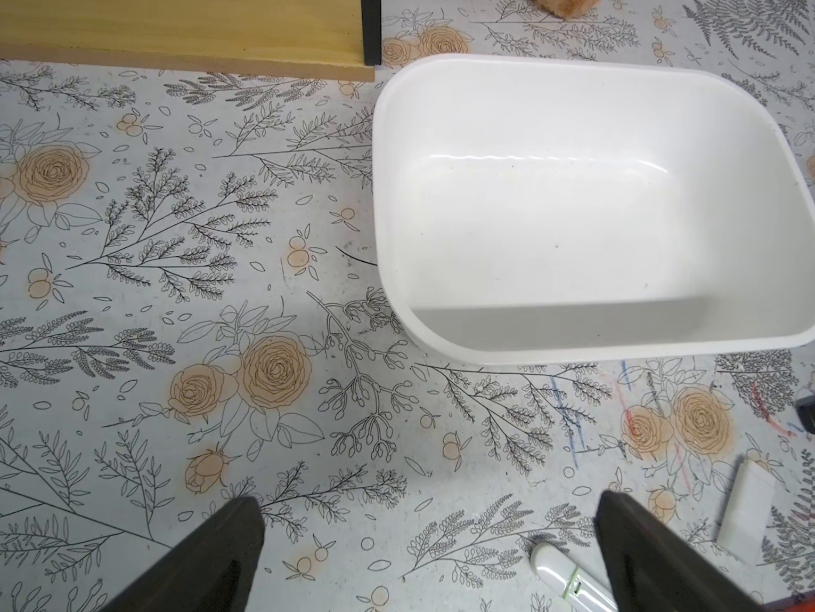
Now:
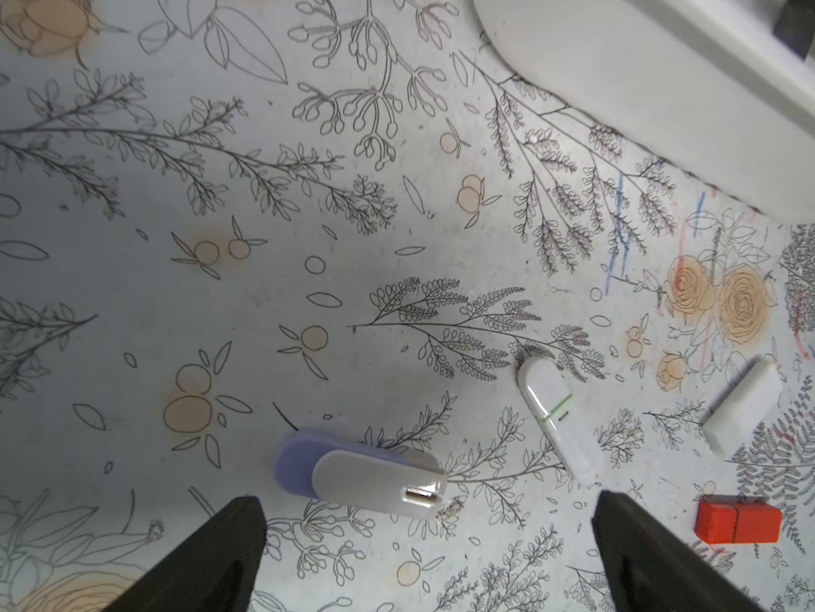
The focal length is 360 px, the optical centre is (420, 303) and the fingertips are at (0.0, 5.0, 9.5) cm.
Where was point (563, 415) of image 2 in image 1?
[577, 586]
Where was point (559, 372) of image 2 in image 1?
[562, 549]
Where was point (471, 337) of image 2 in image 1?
[485, 548]
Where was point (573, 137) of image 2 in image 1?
[507, 372]
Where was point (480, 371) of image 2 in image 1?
[502, 573]
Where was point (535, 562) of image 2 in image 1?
out of view
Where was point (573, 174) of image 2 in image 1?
[516, 395]
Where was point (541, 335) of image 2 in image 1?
[538, 523]
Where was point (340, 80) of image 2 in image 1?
[352, 419]
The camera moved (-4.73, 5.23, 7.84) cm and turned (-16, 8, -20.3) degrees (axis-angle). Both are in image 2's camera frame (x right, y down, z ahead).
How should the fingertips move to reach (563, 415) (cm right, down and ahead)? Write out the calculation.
Same point in image 1: (577, 586)
Lens distortion: small
Corrected for the turn = (577, 586) rotated by (16, -8, 20.3) degrees = (431, 466)
Shift in x = 431 - 563 = -132 px
Pixels from centre = 431 - 420 = 11 px
Depth = (focal length * move right - pixels from centre * move ahead) / shift = (360 * (-4.73) - 11 * 7.84) / (-132) = (-1702.8 - 86.24) / (-132) = -1789.04 / (-132) = 13.6 cm
Right of the camera ~ 5.4 cm
Down from the camera ~ 4.0 cm
From the fingertips = (right, down, depth) - fingertips = (5.4, 4.0, 13.6) - (0.0, 5.0, 9.5) = (5.4, -1.0, 4.1) cm
Between the fingers? no
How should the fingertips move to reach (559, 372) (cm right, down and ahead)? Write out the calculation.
Same point in image 1: (562, 549)
Lens distortion: small
Corrected for the turn = (562, 549) rotated by (16, -8, 20.3) degrees = (430, 439)
Shift in x = 430 - 559 = -129 px
Pixels from centre = 430 - 420 = 10 px
Depth = (focal length * move right - pixels from centre * move ahead) / shift = (360 * (-4.73) - 10 * 7.84) / (-129) = (-1702.8 - 78.4) / (-129) = -1781.2 / (-129) = 13.8 cm
Right of the camera = (x - centre x) * depth / focal length = (559 - 420) * 13.8 / 360 = 5.3 cm
Down from the camera = (y - centre y) * depth / focal length = (372 - 303) * 13.8 / 360 = 2.6 cm
From the fingertips = (right, down, depth) - fingertips = (5.3, 2.6, 13.8) - (0.0, 5.0, 9.5) = (5.3, -2.4, 4.3) cm
Between the fingers? no
